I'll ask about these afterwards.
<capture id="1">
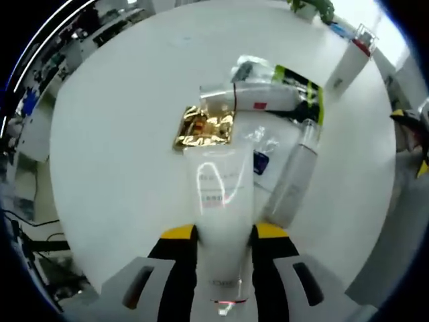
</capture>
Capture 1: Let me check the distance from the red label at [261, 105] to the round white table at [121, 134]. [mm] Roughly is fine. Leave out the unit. 199
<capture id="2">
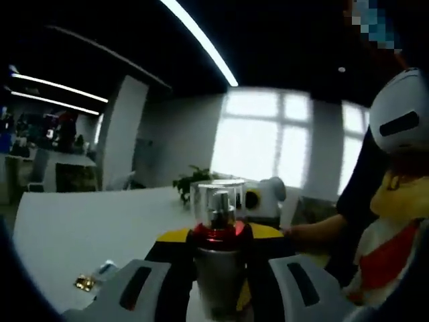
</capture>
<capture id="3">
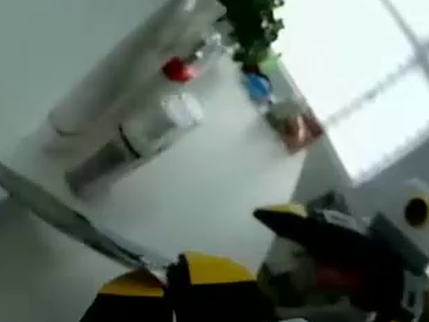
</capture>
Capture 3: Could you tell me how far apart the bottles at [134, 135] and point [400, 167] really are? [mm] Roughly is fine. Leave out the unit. 2549
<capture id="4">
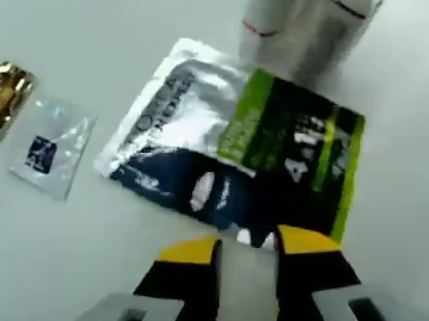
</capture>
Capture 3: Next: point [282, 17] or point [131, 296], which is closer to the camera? point [131, 296]
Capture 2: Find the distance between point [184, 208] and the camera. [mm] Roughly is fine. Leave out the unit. 1083
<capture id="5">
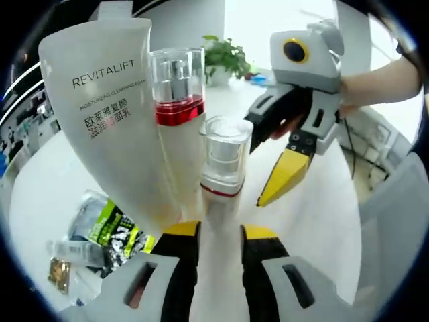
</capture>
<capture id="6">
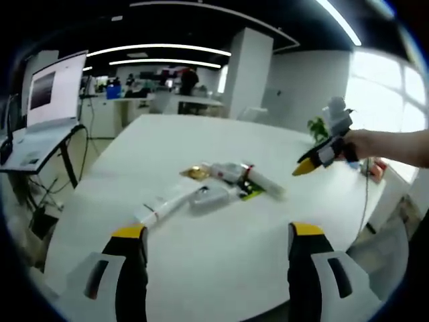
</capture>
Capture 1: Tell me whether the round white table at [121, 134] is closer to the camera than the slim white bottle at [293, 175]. Nope
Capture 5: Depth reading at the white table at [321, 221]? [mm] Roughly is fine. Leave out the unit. 149
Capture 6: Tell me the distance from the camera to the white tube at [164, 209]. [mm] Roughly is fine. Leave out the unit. 246
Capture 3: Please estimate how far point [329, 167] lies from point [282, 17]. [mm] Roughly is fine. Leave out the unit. 1312
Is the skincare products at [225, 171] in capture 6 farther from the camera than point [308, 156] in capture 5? Yep
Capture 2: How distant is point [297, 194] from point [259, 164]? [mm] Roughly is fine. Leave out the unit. 872
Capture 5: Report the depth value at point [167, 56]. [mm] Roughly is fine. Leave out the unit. 67
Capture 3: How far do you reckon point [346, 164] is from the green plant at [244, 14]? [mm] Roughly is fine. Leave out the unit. 1857
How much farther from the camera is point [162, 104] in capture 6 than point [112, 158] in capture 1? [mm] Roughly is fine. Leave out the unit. 1695
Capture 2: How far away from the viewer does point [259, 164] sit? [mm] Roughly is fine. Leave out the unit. 2450
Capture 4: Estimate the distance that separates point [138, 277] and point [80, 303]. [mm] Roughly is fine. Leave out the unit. 44
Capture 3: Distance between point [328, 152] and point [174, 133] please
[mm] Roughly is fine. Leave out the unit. 2304
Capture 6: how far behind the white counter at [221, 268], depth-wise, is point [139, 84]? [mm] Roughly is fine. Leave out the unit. 4137
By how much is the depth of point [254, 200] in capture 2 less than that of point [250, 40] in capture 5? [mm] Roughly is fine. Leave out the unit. 1381
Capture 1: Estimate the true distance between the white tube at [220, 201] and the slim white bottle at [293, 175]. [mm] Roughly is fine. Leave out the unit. 75
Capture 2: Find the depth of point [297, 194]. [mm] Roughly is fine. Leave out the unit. 2150
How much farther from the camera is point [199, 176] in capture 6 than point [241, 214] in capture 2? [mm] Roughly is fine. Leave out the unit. 213
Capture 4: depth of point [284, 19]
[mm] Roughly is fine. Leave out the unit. 144
